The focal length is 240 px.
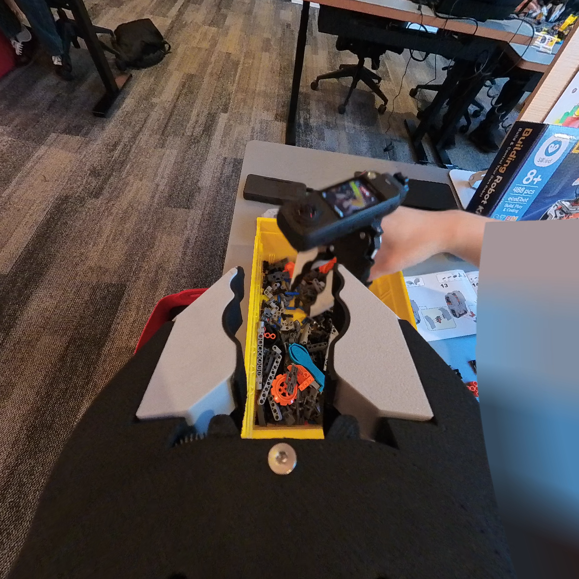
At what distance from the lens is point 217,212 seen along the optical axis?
1.404 meters

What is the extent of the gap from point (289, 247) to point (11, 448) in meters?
1.183

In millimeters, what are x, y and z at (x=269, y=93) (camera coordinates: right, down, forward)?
(-173, -1664, 2063)

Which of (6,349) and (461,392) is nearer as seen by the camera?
(461,392)

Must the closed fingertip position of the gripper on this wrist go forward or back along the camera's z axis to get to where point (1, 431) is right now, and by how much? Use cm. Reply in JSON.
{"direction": "forward", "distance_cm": 68.1}

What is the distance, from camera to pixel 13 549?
0.714 m

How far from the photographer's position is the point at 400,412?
6.2 cm

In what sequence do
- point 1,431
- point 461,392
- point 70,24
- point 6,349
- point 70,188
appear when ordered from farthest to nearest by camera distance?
point 70,24 > point 70,188 > point 6,349 > point 1,431 > point 461,392

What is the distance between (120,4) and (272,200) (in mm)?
3705

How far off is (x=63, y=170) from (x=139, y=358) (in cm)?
193.6

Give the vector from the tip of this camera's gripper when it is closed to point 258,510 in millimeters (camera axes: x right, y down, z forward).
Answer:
(-5, 54, -109)

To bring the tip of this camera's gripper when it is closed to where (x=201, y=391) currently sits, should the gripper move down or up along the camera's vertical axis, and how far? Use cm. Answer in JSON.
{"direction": "down", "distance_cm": 4.3}

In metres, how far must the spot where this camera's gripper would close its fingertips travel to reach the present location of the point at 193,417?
0.104

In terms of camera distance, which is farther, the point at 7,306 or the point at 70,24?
the point at 70,24

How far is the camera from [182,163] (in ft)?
5.064

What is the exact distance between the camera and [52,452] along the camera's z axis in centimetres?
82.6

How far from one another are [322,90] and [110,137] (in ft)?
5.884

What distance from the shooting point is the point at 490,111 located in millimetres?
1937

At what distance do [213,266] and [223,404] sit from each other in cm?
123.7

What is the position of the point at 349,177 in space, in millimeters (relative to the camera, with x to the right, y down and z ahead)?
(146, -275, 594)

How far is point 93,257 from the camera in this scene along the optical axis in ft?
3.844

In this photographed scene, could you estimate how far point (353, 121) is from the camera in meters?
2.038

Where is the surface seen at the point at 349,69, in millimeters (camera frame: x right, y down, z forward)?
(506, -1850, 2043)

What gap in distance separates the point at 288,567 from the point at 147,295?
1266 millimetres

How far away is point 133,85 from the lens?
1.853 metres

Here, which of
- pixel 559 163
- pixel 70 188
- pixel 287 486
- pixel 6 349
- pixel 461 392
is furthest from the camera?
pixel 70 188

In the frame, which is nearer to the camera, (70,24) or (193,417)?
(193,417)
